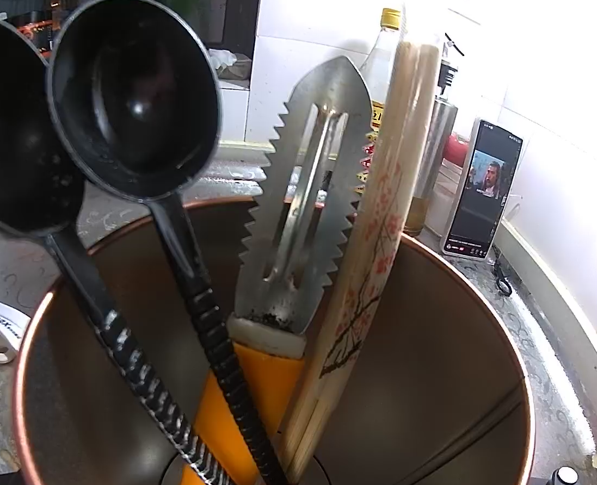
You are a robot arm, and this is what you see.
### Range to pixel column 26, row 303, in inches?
~7.8 inches

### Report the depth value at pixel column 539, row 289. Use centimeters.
~31.3 centimeters

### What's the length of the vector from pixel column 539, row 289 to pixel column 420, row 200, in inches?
~7.1 inches

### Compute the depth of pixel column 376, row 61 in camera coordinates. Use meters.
~0.316 meters

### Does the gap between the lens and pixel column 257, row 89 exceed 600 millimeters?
no

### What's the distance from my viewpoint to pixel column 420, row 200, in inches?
~15.3 inches

